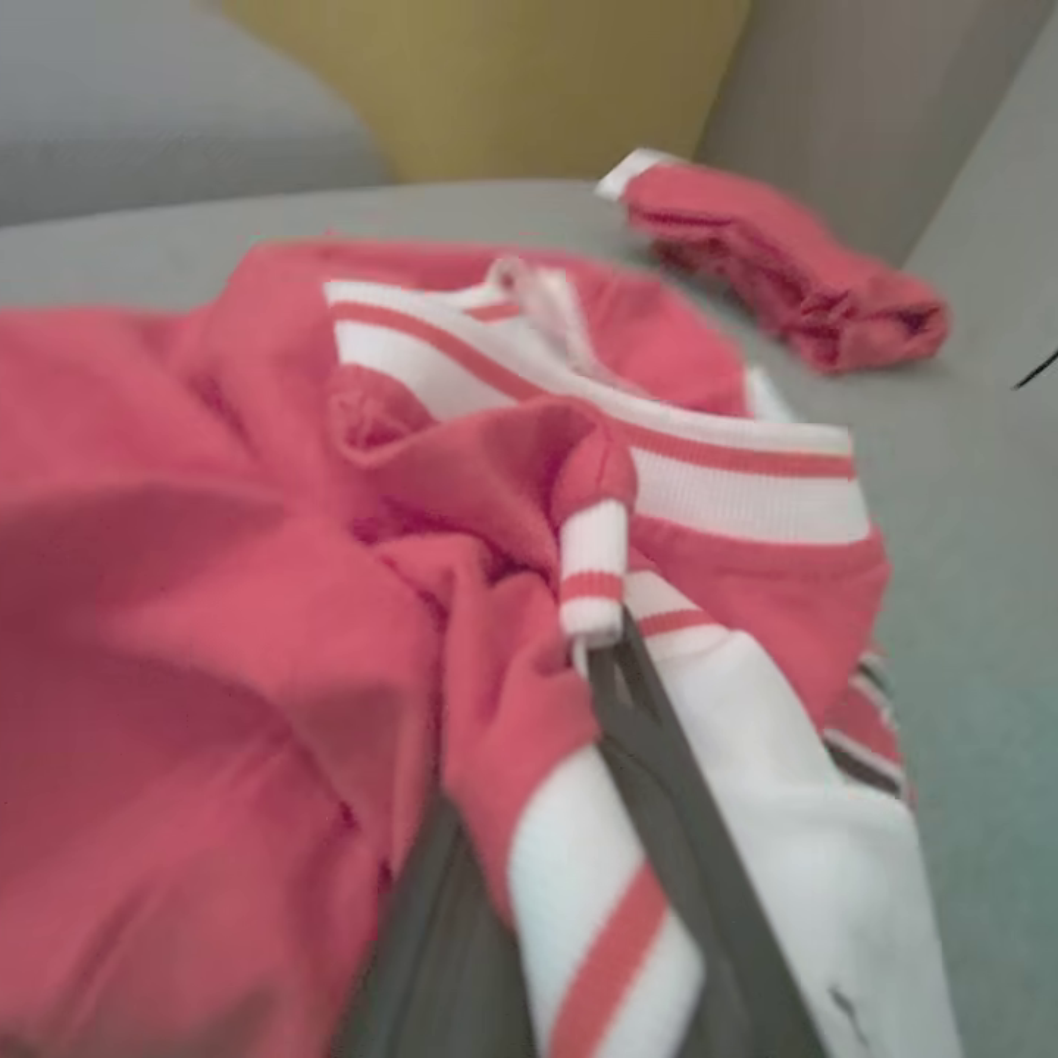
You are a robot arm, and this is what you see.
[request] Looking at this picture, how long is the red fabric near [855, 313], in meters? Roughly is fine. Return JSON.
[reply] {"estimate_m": 0.17}
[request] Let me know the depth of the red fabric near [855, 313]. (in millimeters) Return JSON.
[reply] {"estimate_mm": 335}
